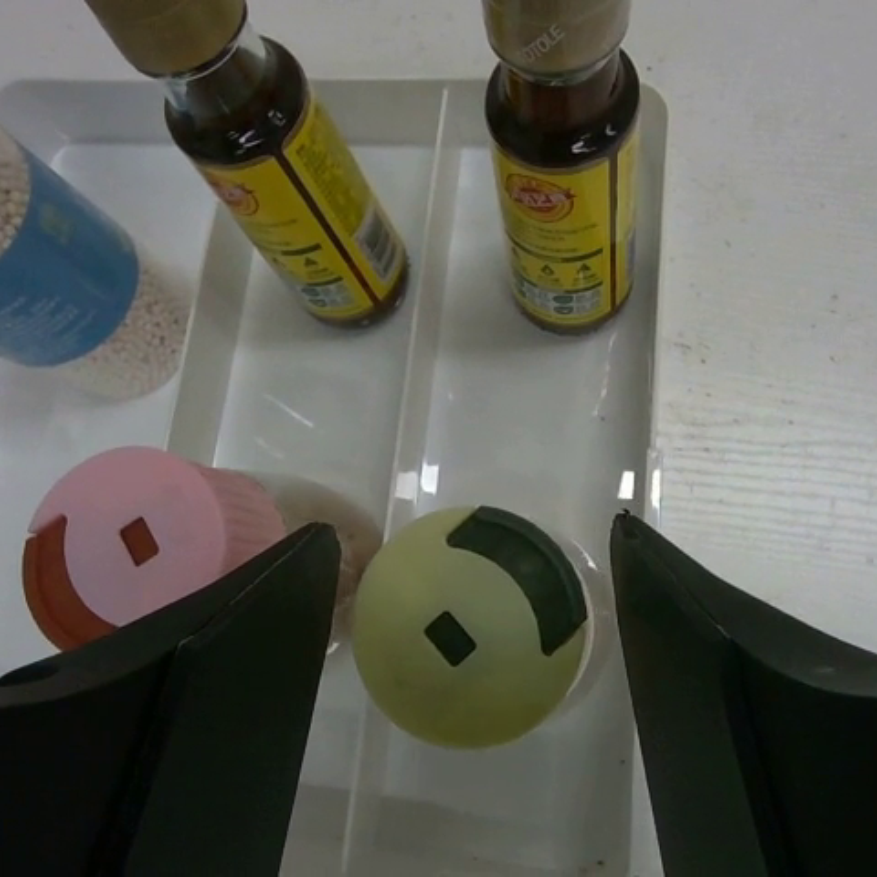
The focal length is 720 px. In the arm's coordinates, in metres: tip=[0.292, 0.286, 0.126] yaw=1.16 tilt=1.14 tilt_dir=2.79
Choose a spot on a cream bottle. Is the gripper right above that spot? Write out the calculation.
Cream bottle: at (472, 629)
Going straight down, the gripper lands at: (472, 538)
Error right in the image: about 0.001 m
Error up in the image: about -0.019 m
Image right, in the arm's axes = (cos(yaw), sin(yaw)) = (cos(1.16), sin(1.16)) = (0.399, 0.917)
Image up, in the arm's axes = (-sin(yaw), cos(yaw)) = (-0.917, 0.399)
Move = error right * image right + error up * image up = 0.001 * (0.399, 0.917) + (-0.019) * (-0.917, 0.399) = (0.018, -0.007) m
New position = tip + move = (0.292, 0.286) + (0.018, -0.007) = (0.310, 0.279) m
Distance to move = sqrt(0.018^2 + (-0.007)^2) = 0.019 m
Lined up (within 0.02 m)? 0.019 < 0.02, so yes
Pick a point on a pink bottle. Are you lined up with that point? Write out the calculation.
Pink bottle: at (128, 543)
Going straight down, the gripper lands at: (472, 538)
Error right in the image: about -0.072 m
Error up in the image: about -0.001 m
Image right, in the arm's axes = (cos(yaw), sin(yaw)) = (cos(1.16), sin(1.16)) = (0.399, 0.917)
Image up, in the arm's axes = (-sin(yaw), cos(yaw)) = (-0.917, 0.399)
Move = error right * image right + error up * image up = -0.072 * (0.399, 0.917) + (-0.001) * (-0.917, 0.399) = (-0.028, -0.066) m
New position = tip + move = (0.292, 0.286) + (-0.028, -0.066) = (0.264, 0.220) m
Distance to move = sqrt((-0.028)^2 + (-0.066)^2) = 0.072 m
Lined up (within 0.02 m)? 0.072 >= 0.02, so no
